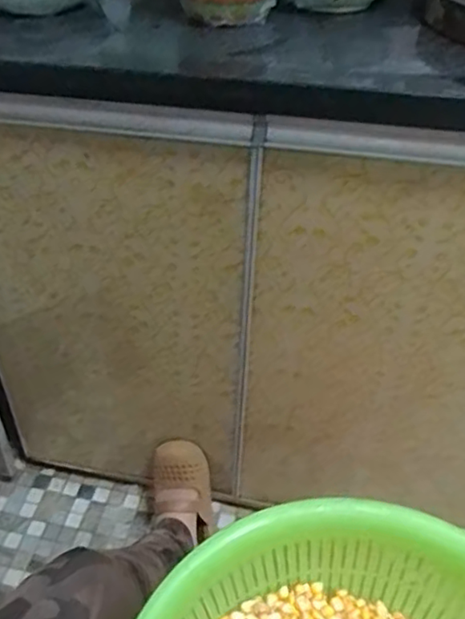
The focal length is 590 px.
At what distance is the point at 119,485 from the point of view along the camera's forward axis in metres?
1.13

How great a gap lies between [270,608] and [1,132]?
57.7 centimetres

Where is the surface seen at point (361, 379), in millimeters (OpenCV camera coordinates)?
(175, 94, 819)

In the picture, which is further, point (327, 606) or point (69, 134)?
point (69, 134)

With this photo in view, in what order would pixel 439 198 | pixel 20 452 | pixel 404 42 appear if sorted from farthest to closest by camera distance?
pixel 20 452
pixel 404 42
pixel 439 198

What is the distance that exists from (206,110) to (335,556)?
1.452ft

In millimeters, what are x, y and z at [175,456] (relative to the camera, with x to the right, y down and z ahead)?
(-95, 241, 982)

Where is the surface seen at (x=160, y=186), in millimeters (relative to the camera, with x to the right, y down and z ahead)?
(-83, -142, 683)

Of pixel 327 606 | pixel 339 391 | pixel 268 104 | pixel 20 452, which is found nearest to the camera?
pixel 327 606

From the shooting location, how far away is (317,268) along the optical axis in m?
0.71

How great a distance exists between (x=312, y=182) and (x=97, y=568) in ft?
1.50

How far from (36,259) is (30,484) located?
0.54 meters

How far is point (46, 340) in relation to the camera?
94.4 cm

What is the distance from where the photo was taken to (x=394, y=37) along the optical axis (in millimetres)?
737

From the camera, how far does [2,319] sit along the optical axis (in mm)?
919

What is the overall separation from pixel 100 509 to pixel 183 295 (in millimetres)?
528

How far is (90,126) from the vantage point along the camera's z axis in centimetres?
65.5

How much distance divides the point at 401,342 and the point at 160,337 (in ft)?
1.07

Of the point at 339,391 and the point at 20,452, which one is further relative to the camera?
the point at 20,452

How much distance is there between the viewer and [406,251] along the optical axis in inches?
26.52

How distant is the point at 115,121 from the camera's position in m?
0.65

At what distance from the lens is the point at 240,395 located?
88.6cm

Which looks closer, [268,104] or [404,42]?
[268,104]
